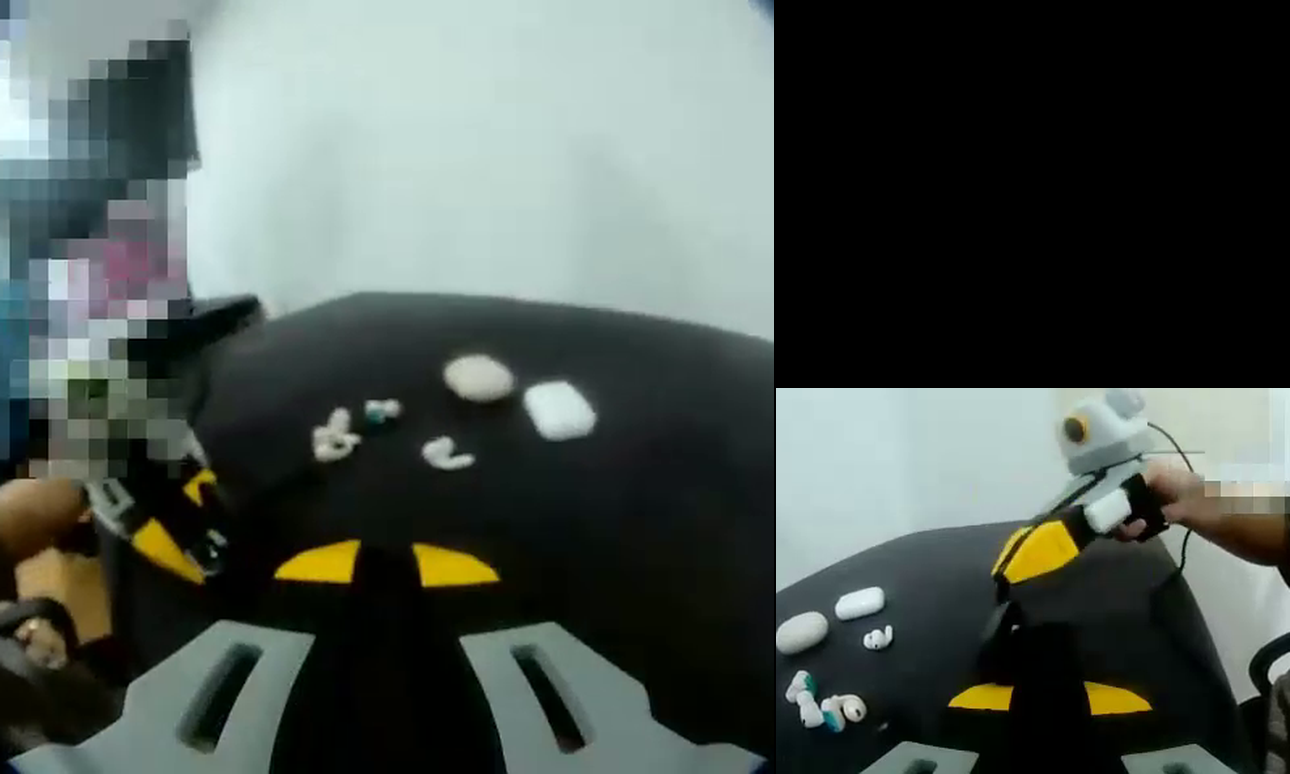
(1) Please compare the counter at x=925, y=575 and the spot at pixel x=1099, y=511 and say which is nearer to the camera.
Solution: Pretty sure it's the spot at pixel x=1099, y=511.
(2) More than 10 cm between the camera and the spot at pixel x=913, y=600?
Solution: Yes
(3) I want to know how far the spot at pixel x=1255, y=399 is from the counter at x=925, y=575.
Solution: They're about 86.2 cm apart.
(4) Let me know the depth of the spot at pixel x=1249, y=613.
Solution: It's 65.3 cm away.
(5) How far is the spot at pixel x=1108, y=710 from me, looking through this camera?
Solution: Estimated at 8.6 cm.
